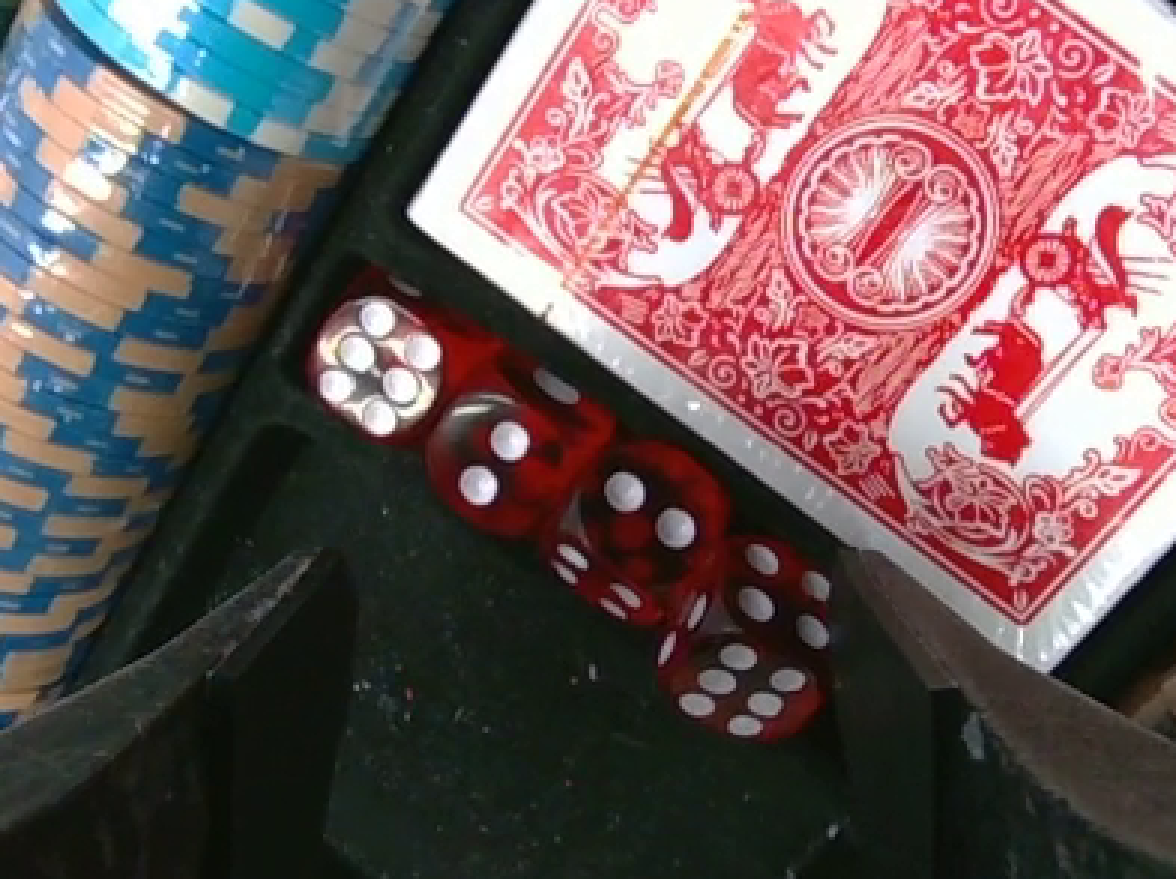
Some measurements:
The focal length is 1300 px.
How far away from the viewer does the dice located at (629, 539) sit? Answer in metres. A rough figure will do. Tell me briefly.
Measured from the camera, the dice located at (629, 539) is 0.15 m away.

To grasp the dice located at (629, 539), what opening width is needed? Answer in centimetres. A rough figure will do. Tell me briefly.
A grasp on the dice located at (629, 539) requires a jaw opening of about 2 cm.

